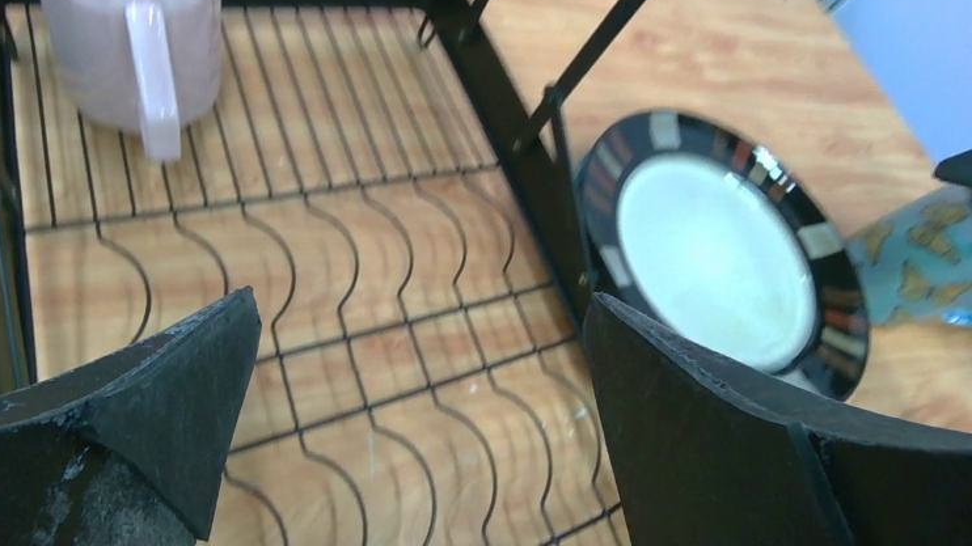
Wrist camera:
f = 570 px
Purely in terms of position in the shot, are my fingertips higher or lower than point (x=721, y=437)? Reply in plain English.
In the shot, the fingertips appear higher than point (x=721, y=437).
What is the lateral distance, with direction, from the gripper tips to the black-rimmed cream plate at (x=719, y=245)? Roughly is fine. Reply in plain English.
Roughly 21 cm to the right for the black-rimmed cream plate.
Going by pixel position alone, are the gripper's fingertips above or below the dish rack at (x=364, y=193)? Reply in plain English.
The gripper's fingertips appear below the dish rack at (x=364, y=193) in the photo.
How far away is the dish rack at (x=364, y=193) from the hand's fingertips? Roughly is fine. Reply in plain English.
The dish rack is 23 cm away.
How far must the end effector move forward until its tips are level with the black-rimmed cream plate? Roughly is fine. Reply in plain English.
Estimated 16 cm.
